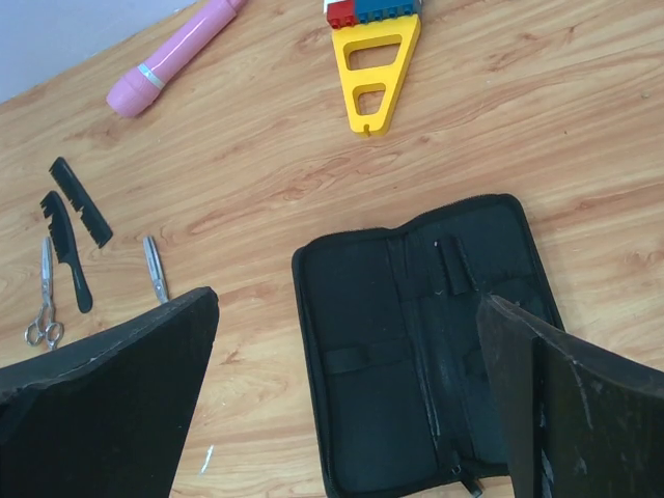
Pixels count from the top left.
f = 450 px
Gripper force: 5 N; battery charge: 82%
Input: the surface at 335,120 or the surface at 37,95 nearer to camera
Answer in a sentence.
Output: The surface at 335,120 is closer to the camera.
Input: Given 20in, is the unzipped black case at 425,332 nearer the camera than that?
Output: Yep
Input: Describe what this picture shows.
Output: An open black case lies on a wood-grain surface with two black combs, scissors, a pink flashlight and a yellow toy piece with bricks around it, while dark gripper fingers reach in from the bottom.
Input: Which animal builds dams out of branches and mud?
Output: The beaver
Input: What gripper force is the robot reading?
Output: The gripper force reading is 5 N.
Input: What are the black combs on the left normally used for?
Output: They are normally used for tidying and styling hair.
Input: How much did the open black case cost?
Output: I can't tell the price of the case from the photo.
